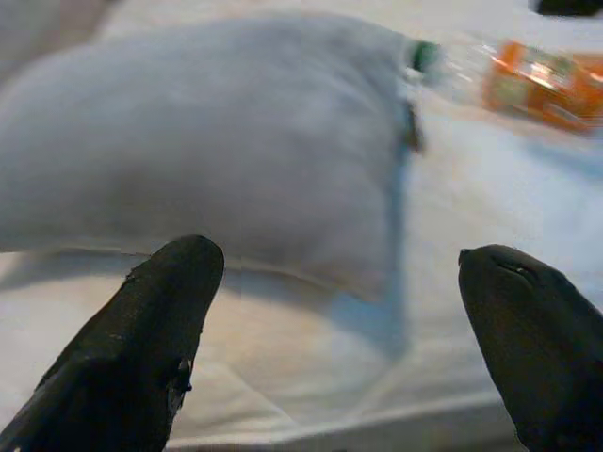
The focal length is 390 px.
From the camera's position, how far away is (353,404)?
29.7 cm

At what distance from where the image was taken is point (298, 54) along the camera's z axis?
0.28 m

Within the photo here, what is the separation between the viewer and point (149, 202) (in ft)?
0.81

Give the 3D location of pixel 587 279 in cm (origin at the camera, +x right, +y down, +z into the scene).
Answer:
(20.6, 3.9, 28.4)

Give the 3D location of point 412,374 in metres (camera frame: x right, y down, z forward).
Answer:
(0.081, 0.113, 0.295)

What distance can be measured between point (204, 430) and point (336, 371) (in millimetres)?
122

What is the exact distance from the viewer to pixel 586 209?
30.1cm

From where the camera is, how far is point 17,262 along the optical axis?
0.40 metres

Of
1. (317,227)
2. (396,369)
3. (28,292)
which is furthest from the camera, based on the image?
(28,292)

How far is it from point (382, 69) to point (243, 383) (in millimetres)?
265

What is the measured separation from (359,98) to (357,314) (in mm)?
160

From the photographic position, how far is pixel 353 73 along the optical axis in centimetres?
27.5

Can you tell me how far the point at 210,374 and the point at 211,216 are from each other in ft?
0.47

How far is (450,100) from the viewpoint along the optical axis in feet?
1.28

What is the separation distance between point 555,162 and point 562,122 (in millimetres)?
40

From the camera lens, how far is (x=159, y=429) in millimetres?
69

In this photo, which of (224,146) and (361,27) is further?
(361,27)

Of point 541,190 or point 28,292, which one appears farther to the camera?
point 28,292

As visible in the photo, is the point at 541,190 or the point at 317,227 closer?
the point at 317,227

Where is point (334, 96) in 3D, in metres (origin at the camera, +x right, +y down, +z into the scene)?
(0.019, -0.086, 0.257)

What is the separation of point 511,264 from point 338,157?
16.3cm

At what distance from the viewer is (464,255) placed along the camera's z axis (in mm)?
99

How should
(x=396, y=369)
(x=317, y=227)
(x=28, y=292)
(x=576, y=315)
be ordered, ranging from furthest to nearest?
1. (x=28, y=292)
2. (x=396, y=369)
3. (x=317, y=227)
4. (x=576, y=315)
